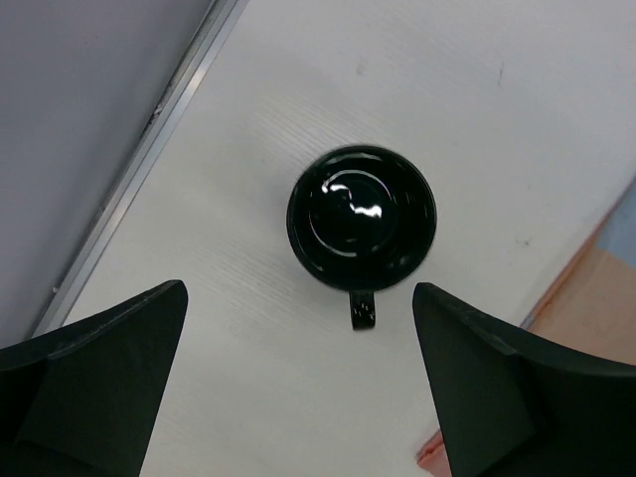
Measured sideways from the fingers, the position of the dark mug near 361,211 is 41 millimeters right.
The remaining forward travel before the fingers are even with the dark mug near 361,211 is 131 millimeters.
